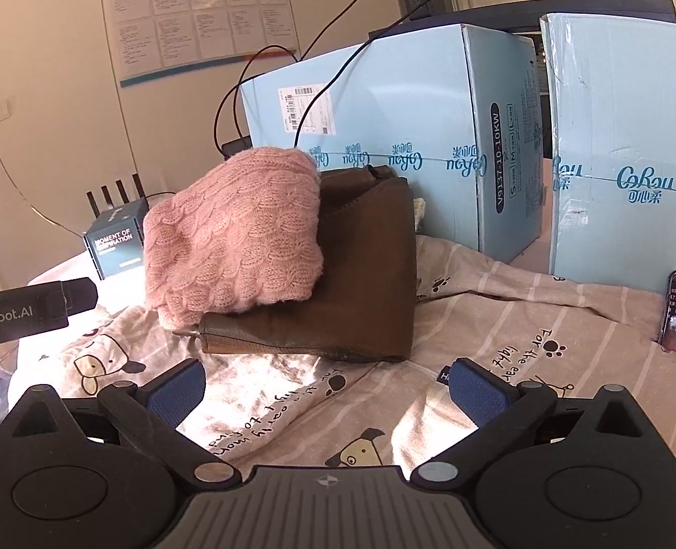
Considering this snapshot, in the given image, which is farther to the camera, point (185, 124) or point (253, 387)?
point (185, 124)

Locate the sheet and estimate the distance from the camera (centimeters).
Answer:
(516, 319), 30.0 centimeters

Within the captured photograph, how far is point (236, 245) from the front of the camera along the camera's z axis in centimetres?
32.4

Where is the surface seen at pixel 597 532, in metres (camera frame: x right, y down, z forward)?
(0.038, 0.037, 0.036)

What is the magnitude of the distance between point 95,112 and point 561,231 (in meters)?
1.940

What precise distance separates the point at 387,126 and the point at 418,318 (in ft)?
0.727

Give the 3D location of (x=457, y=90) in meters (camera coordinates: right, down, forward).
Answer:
(0.114, -0.174, 0.319)

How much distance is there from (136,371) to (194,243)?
14.4 cm

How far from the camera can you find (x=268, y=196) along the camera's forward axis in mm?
318

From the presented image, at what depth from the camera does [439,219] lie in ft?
1.342

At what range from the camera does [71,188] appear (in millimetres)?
1459

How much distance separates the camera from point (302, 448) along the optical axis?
241 mm

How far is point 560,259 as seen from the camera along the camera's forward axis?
0.310 m

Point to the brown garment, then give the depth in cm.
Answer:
[363,289], 31.4 cm

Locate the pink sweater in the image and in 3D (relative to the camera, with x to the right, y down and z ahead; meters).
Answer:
(236, 243), at (-0.089, -0.027, 0.324)

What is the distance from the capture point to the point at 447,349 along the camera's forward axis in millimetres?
302

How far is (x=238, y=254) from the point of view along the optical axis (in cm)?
32.0

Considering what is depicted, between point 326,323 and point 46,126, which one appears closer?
point 326,323

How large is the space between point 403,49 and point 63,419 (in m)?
0.405

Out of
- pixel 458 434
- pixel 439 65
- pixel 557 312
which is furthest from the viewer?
pixel 439 65
